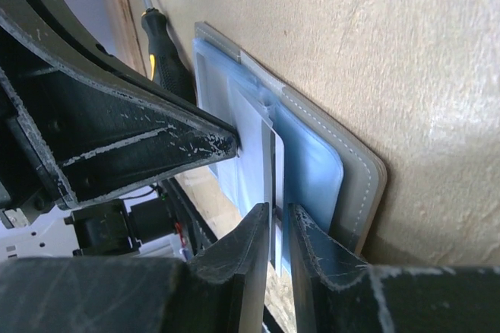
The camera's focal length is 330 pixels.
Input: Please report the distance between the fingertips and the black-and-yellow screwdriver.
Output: roughly 14.7 cm
